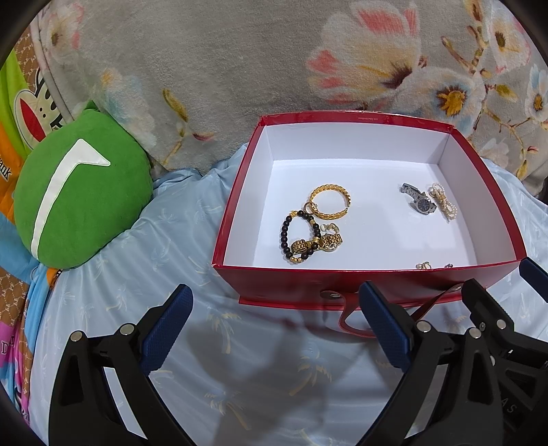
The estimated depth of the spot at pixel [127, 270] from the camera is 26.8 centimetres.
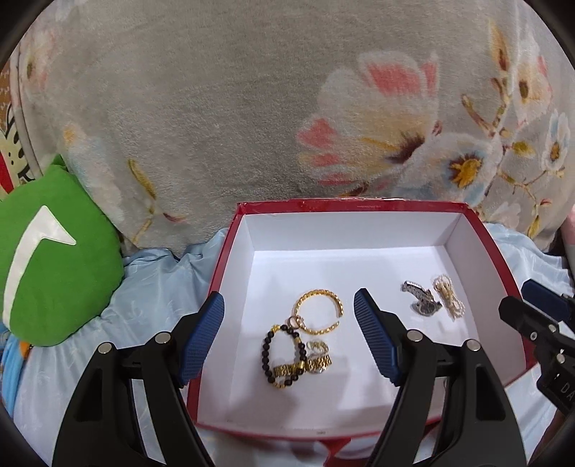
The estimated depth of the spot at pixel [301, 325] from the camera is 23.4 centimetres.
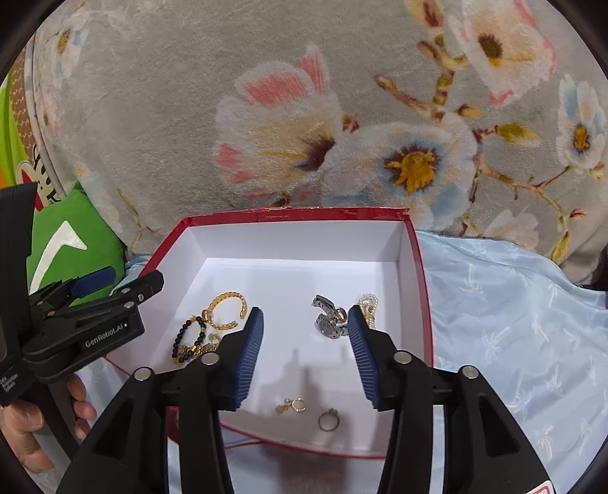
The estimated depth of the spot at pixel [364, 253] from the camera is 31.0 centimetres.
